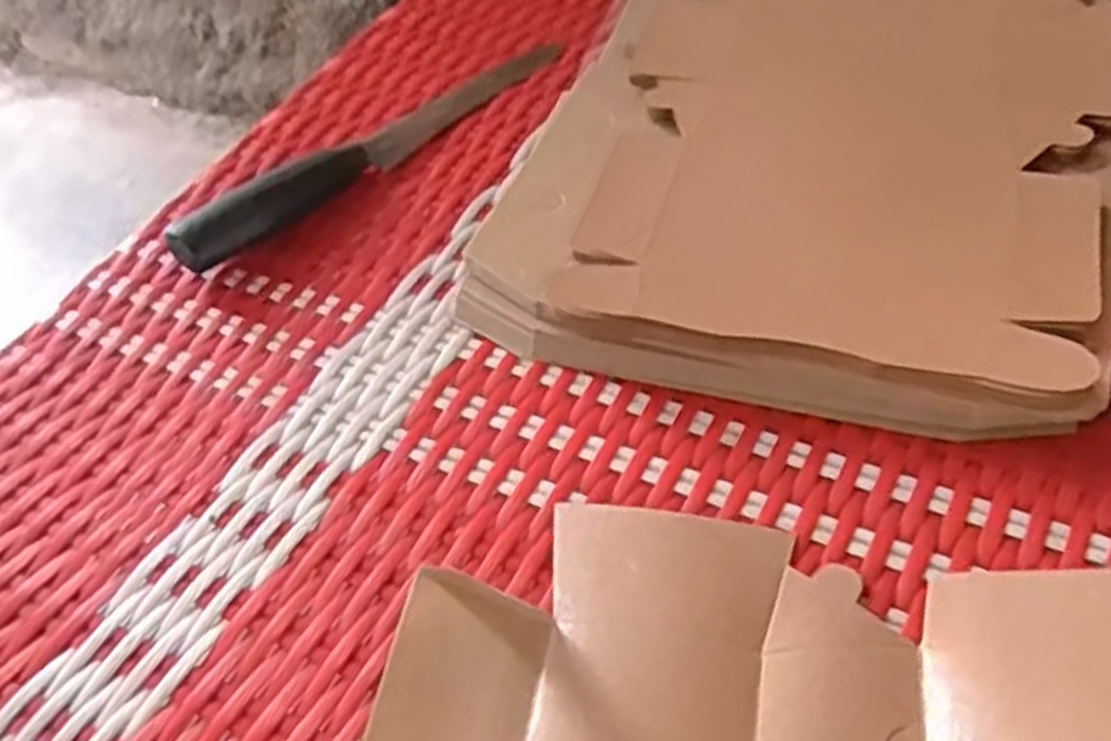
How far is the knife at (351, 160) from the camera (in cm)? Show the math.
Opposite edges: (173, 257), (558, 45)
Real size parallel to the image plane: about 22.1 cm
Apparent size = sqrt((558 - 173)^2 + (257 - 45)^2) = 440 px
Focal length: about 1000 px
Depth = focal length * real size / apparent size = 1000 * 22.1 / 440 = 50.2 cm
